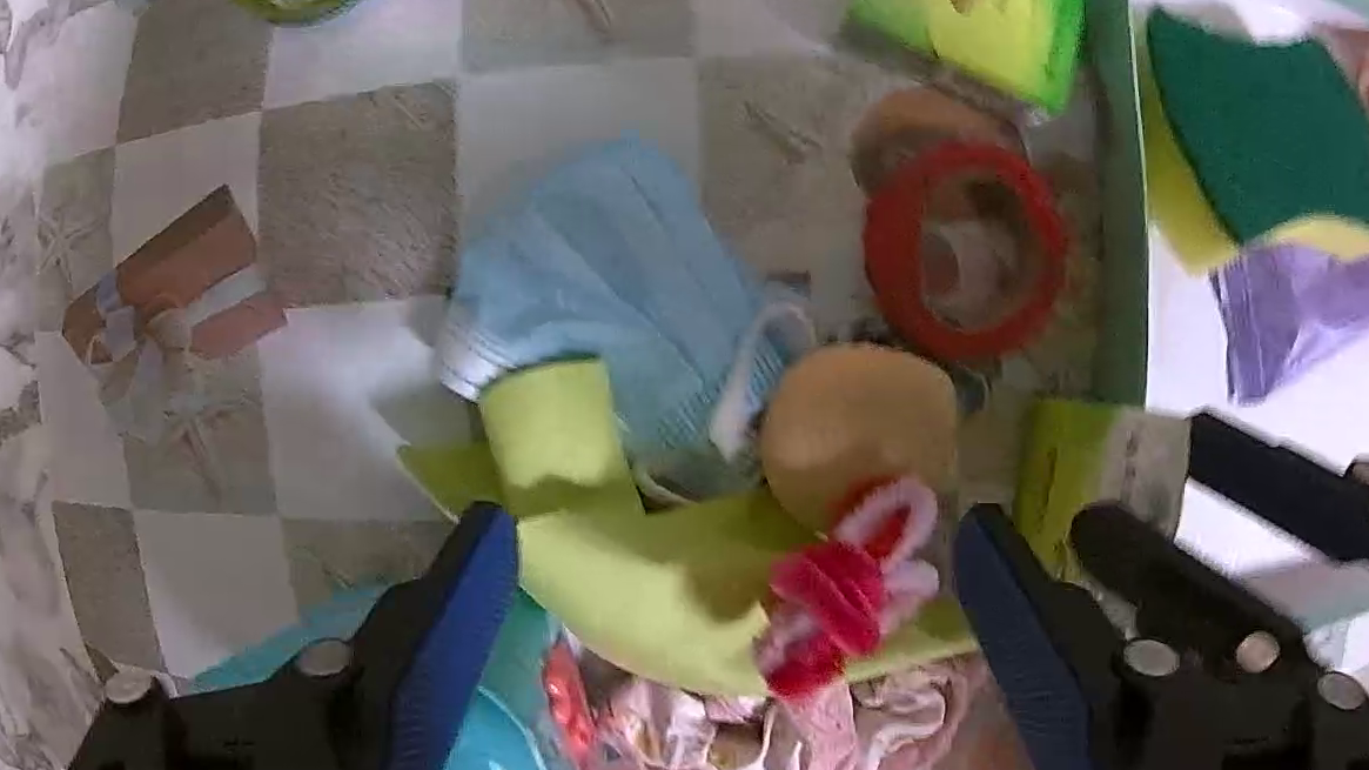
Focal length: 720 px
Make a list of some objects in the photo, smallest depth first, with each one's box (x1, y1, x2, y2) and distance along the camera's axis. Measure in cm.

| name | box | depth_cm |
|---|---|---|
| pink fuzzy hair tie | [754, 477, 940, 701] | 13.3 |
| beige round sponge | [759, 344, 959, 530] | 16.9 |
| blue face mask | [436, 136, 813, 496] | 16.9 |
| red tape roll | [864, 142, 1066, 361] | 17.7 |

